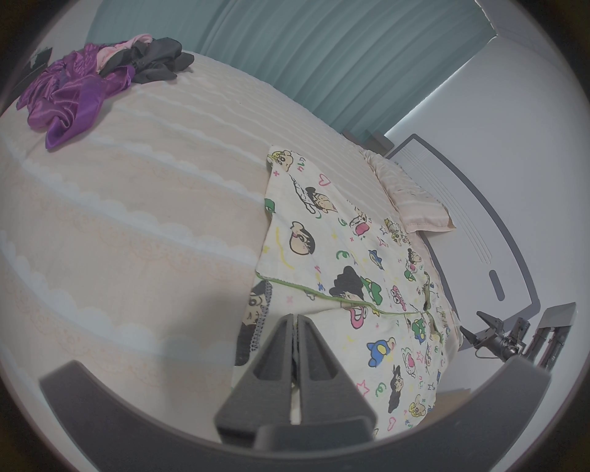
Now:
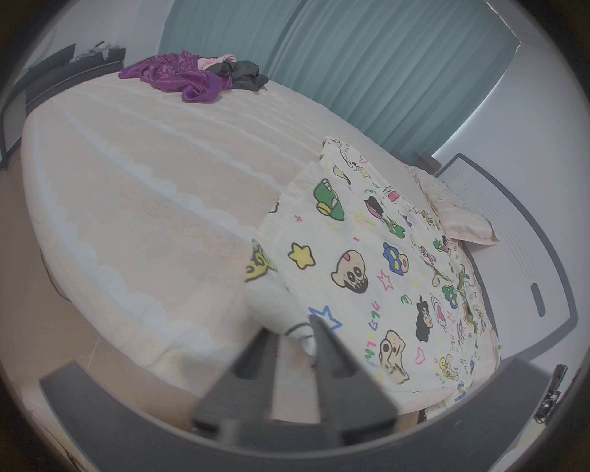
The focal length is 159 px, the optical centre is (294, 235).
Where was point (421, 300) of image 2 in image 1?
[394, 369]
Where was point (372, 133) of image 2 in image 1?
[322, 112]
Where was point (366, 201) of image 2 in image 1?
[337, 278]
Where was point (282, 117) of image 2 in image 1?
[203, 123]
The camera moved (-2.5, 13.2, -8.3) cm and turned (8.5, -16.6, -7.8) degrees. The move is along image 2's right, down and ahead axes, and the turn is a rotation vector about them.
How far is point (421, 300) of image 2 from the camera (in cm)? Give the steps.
Match in image 1: (394, 369)
Lens distortion: too large to triangulate
Depth by eye ≈ 16.3 cm
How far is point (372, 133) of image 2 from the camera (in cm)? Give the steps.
Match in image 1: (322, 112)
Lens distortion: too large to triangulate
Depth by eye ≈ 125.6 cm
